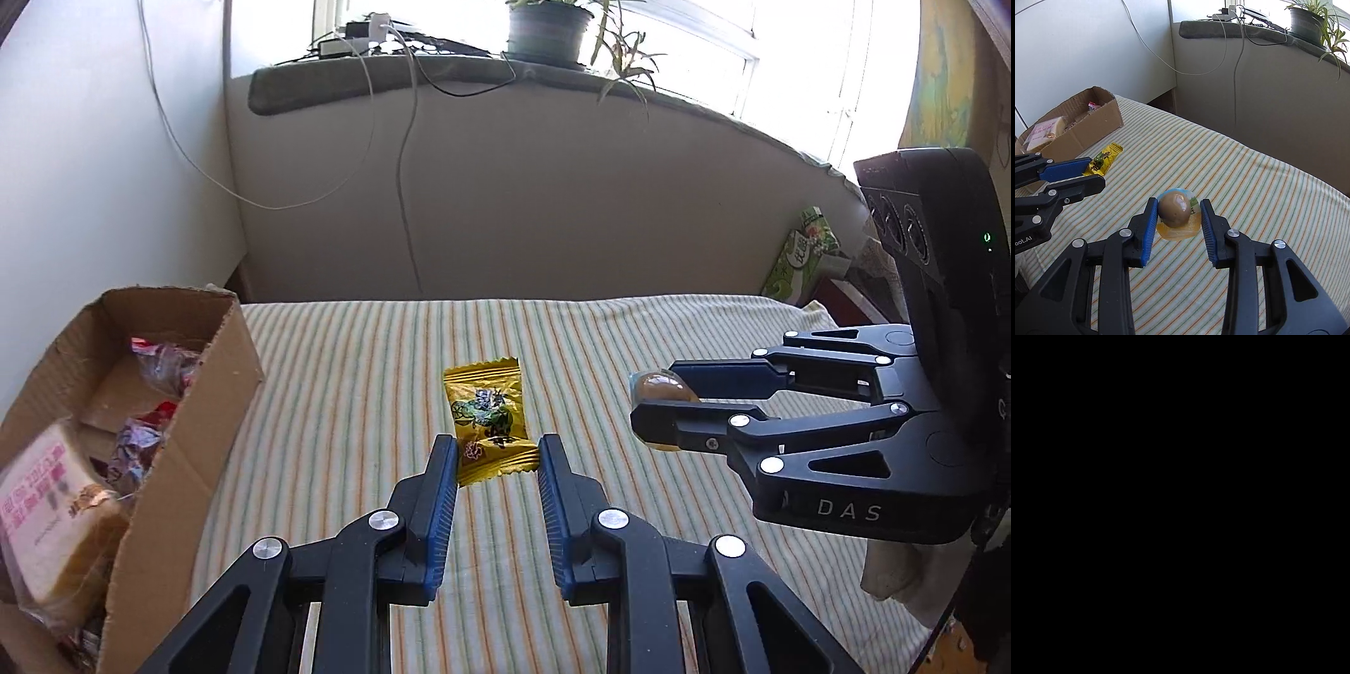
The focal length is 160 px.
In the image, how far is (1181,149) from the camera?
0.824 feet

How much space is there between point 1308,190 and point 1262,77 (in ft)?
1.328

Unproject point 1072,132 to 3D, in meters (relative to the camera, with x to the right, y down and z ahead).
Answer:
(-0.187, -0.060, 0.220)

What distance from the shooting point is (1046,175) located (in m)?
0.109

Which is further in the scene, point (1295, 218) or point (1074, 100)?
point (1074, 100)

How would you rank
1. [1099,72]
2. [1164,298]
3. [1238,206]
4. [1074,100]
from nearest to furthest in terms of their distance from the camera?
[1164,298] → [1238,206] → [1074,100] → [1099,72]

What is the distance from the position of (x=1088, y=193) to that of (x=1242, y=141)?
63.7cm

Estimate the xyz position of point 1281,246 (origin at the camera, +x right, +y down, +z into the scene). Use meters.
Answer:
(0.052, 0.042, 0.064)

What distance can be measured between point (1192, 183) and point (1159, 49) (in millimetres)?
567

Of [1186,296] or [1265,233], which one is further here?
[1265,233]

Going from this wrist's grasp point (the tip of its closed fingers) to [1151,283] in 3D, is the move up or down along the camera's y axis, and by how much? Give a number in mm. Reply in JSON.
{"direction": "down", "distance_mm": 93}

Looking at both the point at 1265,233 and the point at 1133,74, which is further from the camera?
the point at 1133,74

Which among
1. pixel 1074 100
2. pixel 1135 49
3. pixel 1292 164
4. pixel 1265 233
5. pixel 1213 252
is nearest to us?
pixel 1213 252

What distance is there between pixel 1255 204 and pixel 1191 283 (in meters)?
0.122

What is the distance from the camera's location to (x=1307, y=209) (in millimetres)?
166

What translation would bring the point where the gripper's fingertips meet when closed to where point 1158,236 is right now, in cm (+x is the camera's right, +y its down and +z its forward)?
(-2.4, 4.7, 4.0)

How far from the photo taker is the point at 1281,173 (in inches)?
8.14

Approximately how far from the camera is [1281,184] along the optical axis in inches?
7.74

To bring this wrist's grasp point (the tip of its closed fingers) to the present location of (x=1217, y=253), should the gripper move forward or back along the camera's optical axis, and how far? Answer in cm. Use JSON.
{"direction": "back", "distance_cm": 6.1}

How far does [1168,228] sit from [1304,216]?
184mm

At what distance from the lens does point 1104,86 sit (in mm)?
417

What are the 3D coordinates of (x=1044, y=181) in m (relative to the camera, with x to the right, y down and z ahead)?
(-0.265, 0.030, 0.218)

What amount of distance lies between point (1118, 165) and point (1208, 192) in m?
0.145

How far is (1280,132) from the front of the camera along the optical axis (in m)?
0.492

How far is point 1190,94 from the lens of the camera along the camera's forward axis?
664 millimetres

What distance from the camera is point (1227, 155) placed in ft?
0.778

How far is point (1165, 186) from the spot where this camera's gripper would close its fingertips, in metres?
0.084
